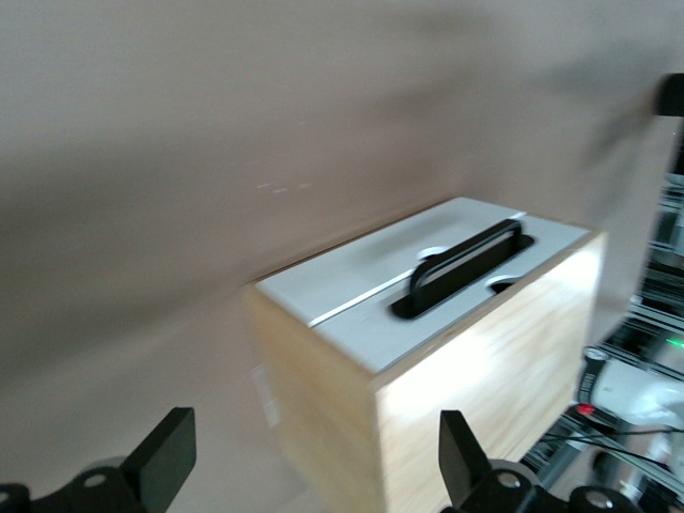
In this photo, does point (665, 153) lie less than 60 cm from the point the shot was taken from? No.
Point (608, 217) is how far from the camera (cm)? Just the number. 101
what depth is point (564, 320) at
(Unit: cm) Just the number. 46
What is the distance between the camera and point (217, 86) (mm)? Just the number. 343
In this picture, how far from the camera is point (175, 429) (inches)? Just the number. 5
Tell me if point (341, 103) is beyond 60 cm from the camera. No.
